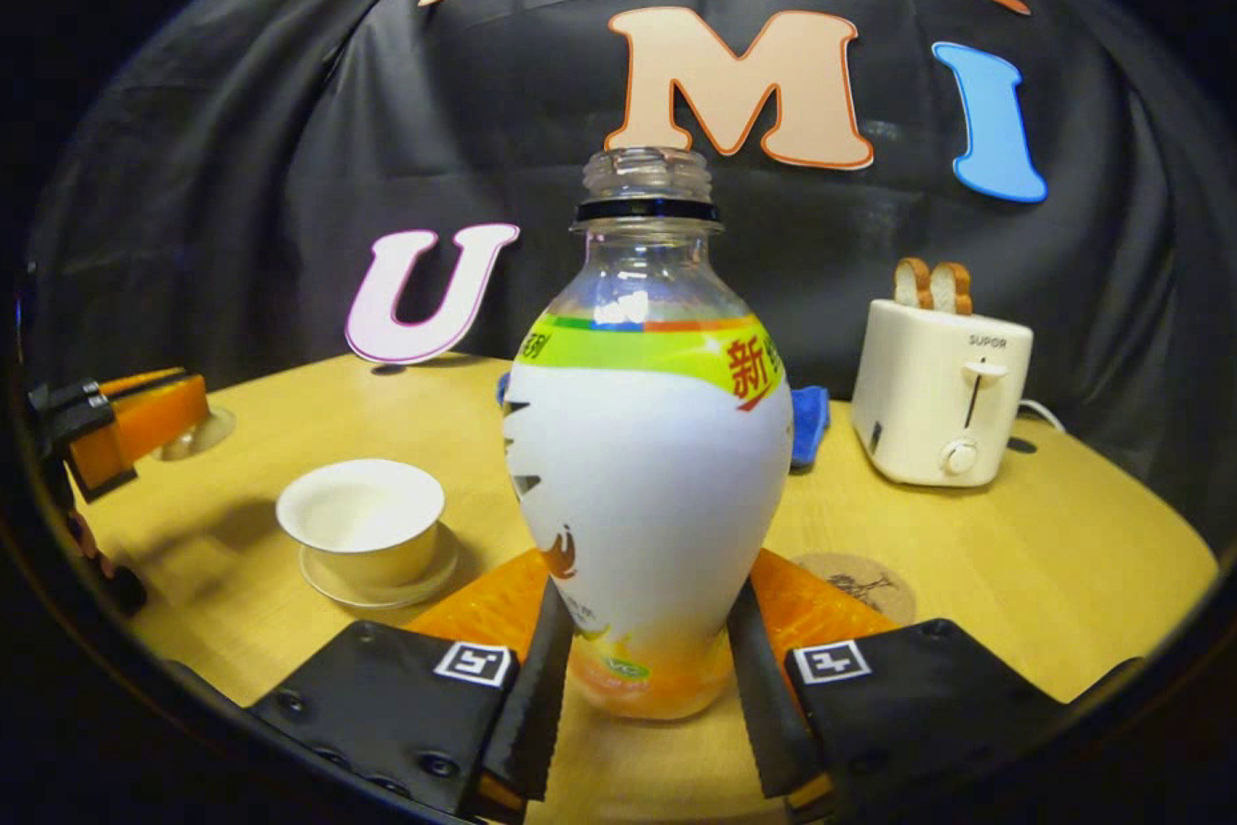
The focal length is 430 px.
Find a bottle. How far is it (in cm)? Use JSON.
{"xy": [649, 416], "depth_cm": 6.8}
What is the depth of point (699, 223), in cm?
8.2
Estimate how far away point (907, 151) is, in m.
0.447
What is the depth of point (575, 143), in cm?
54.3
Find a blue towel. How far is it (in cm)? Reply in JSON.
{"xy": [809, 396], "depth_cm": 53.4}
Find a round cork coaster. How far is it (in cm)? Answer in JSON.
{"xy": [851, 573], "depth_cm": 21.7}
